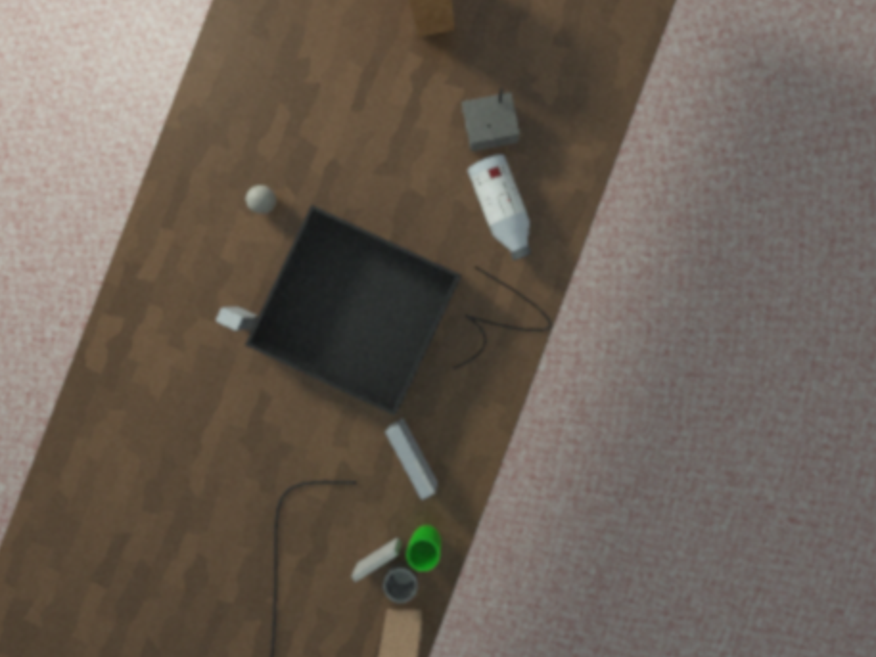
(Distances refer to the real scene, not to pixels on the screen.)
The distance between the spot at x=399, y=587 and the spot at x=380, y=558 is 7.2 centimeters.
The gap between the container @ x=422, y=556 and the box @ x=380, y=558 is 1.6 centimeters.
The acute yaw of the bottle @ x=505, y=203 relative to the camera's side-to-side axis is 69 deg.
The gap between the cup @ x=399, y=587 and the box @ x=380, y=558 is 1.6 centimeters.
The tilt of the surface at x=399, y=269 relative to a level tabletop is 0 deg.
